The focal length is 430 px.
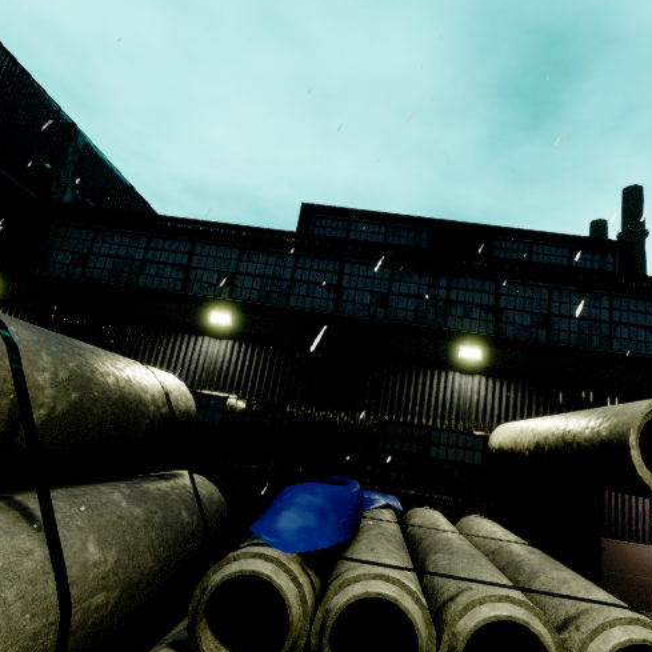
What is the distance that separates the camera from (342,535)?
4619 mm

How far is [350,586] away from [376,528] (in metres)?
2.07

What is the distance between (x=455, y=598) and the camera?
378cm

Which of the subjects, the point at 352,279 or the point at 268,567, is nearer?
the point at 268,567

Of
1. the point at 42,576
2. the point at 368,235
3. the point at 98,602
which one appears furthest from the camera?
the point at 368,235

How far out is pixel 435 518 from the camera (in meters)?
7.35

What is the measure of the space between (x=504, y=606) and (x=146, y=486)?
4.79 m

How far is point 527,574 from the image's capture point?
16.0 ft

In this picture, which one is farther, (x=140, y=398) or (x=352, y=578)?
(x=140, y=398)

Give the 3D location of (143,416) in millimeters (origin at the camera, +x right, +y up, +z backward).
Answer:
(-2638, -1325, -6423)

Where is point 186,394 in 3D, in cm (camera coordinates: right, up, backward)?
(-258, -127, -817)

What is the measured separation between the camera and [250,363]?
33.5ft

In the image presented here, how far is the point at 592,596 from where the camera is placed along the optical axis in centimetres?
386

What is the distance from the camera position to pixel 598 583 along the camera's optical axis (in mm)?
8175

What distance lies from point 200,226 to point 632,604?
46.5 feet

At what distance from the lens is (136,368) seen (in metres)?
6.82

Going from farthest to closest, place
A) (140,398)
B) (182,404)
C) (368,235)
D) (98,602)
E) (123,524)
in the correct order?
(368,235) → (182,404) → (140,398) → (123,524) → (98,602)

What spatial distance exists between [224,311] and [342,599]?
796cm

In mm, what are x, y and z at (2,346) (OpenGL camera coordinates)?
(-2989, -189, -4212)

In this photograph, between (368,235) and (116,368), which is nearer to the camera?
(116,368)

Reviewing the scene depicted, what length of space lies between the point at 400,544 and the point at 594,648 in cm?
236

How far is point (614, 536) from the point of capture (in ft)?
33.0

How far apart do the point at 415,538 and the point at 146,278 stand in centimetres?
882
